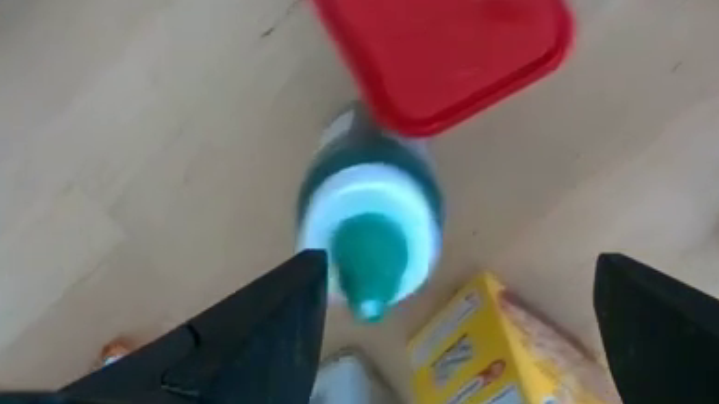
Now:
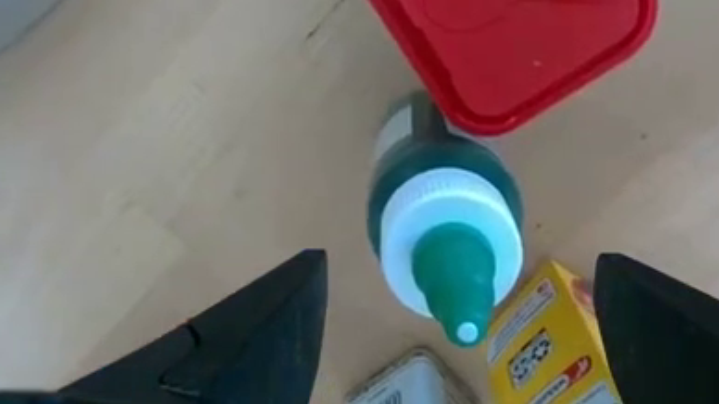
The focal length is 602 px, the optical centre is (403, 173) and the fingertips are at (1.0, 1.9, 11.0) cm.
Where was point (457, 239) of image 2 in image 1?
[375, 229]
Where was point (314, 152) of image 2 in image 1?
[257, 146]
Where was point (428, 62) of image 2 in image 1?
[362, 63]
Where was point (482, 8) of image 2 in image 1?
[414, 17]
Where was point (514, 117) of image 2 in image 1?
[440, 122]
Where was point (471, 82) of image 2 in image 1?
[401, 85]
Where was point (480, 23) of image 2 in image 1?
[412, 31]
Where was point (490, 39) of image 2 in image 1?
[420, 47]
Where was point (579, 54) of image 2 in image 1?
[502, 67]
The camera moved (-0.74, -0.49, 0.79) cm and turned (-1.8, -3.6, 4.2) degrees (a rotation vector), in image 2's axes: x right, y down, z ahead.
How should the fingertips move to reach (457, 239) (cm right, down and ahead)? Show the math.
Match in image 1: (375, 229)
Lens distortion: small
Corrected for the turn = (375, 229) rotated by (1.8, 3.6, -4.2) degrees = (416, 210)
Parallax in x = 416 - 457 = -41 px
Pixels from centre = 416 - 403 = 13 px
Depth = (focal length * move right - pixels from centre * move ahead) / parallax = (602 * (-0.74) - 13 * 0.79) / (-41) = (-445.48 - 10.27) / (-41) = -455.75 / (-41) = 11.1 cm
Right of the camera = (x - centre x) * depth / focal length = (457 - 403) * 11.1 / 602 = 1.0 cm
Down from the camera = (y - centre y) * depth / focal length = (239 - 173) * 11.1 / 602 = 1.2 cm
Offset = (right, down, depth) - fingertips = (1.0, 1.2, 11.1) - (1.0, 1.9, 11.0) = (0.0, -0.7, 0.1) cm
If I closed now, would that point be between the fingertips? yes
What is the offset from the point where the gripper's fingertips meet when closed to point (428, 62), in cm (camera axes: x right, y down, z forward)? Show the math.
Match in image 1: (362, 63)
Lens distortion: small
Corrected for the turn = (362, 63) rotated by (1.8, 3.6, -4.2) degrees = (391, 46)
Parallax in x = 391 - 428 = -37 px
Pixels from centre = 391 - 403 = -12 px
Depth = (focal length * move right - pixels from centre * move ahead) / parallax = (602 * (-0.74) - (-12) * 0.79) / (-37) = (-445.48 - (-9.48)) / (-37) = -436 / (-37) = 11.8 cm
Right of the camera = (x - centre x) * depth / focal length = (428 - 403) * 11.8 / 602 = 0.5 cm
Down from the camera = (y - centre y) * depth / focal length = (62 - 173) * 11.8 / 602 = -2.2 cm
Offset = (right, down, depth) - fingertips = (0.5, -2.2, 11.8) - (1.0, 1.9, 11.0) = (-0.5, -4.1, 0.8) cm
If I closed now, would that point be between the fingertips? no
